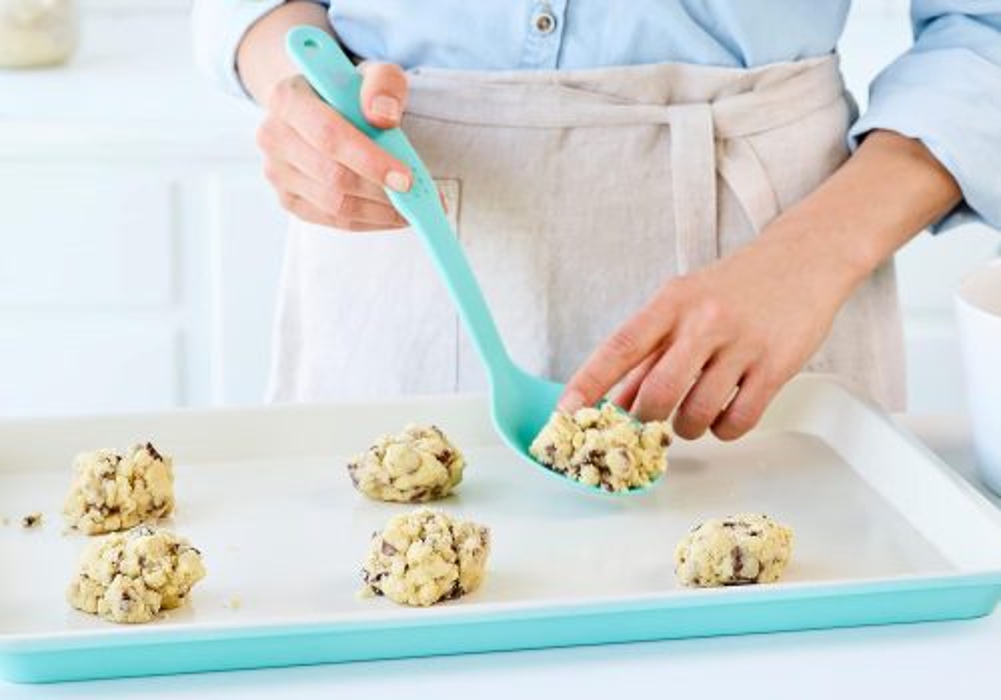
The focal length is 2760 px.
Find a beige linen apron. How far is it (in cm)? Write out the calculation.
Location: (573, 225)
Edges: (285, 303), (843, 147)
Span in pixels = √((843 - 285)² + (303 - 147)²) = 579 px
Actual span ≈ 31.4 cm
Depth = focal length × actual span / span in pixels = 2760 × 31.4 / 579 = 149.7 cm
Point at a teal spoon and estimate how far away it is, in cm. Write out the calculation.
Location: (443, 247)
Edges: (307, 27), (591, 491)
Span in pixels = √((591 - 307)² + (491 - 27)²) = 544 px
Actual span ≈ 27.4 cm
Depth = focal length × actual span / span in pixels = 2760 × 27.4 / 544 = 139.0 cm
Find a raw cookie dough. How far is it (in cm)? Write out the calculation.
Location: (603, 449)
Edges: (533, 441), (665, 455)
Span in pixels = √((665 - 533)² + (455 - 441)²) = 133 px
Actual span ≈ 6.4 cm
Depth = focal length × actual span / span in pixels = 2760 × 6.4 / 133 = 132.8 cm
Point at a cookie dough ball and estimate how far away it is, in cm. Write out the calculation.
Location: (135, 575)
Edges: (67, 593), (201, 559)
Span in pixels = √((201 - 67)² + (593 - 559)²) = 138 px
Actual span ≈ 6.0 cm
Depth = focal length × actual span / span in pixels = 2760 × 6.0 / 138 = 120.0 cm
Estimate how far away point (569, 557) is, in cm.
126.7
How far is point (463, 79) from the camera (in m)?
1.486
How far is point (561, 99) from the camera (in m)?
1.475
